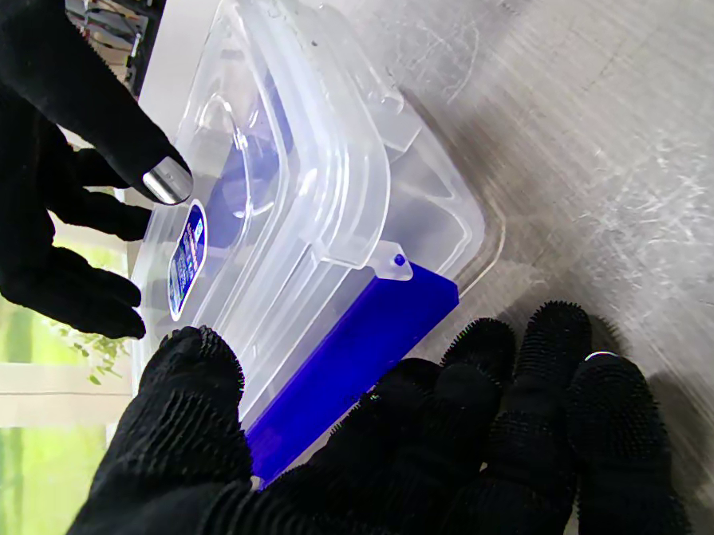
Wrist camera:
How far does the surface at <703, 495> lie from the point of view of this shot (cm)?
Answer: ~9.3 centimeters
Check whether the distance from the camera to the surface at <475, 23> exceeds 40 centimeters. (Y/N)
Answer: N
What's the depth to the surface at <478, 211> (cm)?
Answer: ~14.8 centimeters
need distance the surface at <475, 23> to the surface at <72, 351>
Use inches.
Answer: ~21.7 inches
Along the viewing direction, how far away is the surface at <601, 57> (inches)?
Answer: ~4.8 inches
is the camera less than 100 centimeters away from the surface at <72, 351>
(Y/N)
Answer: Y
